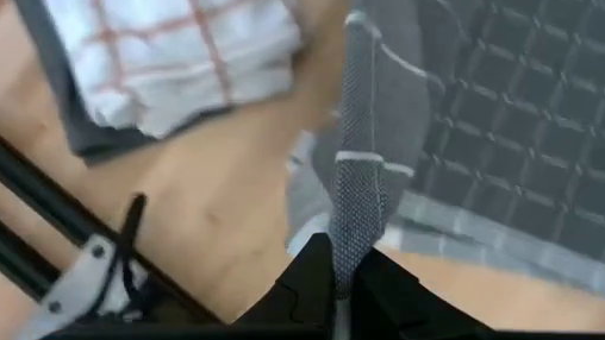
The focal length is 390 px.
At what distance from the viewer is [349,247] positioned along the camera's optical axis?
0.298 feet

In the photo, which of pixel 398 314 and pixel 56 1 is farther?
pixel 56 1

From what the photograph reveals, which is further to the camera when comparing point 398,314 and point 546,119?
point 546,119

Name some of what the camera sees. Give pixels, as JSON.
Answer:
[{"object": "towel", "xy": [359, 200]}]

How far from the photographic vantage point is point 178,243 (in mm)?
311

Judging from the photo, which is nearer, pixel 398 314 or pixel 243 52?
pixel 398 314

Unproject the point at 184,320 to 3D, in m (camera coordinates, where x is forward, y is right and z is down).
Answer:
(0.291, -0.092, 0.117)

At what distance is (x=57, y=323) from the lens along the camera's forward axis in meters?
0.289

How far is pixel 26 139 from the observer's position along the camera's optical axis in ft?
1.010

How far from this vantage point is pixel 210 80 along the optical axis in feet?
0.892

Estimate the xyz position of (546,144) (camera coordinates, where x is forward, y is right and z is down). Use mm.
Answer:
(288, 178, -18)

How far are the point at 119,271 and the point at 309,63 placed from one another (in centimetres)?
22.1

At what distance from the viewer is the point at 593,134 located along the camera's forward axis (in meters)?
0.292

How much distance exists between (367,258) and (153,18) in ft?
0.822

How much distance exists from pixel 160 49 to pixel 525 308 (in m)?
0.346

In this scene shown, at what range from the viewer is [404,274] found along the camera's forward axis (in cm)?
7.8

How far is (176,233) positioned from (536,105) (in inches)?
11.56

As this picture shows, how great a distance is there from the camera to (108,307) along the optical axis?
0.940 feet
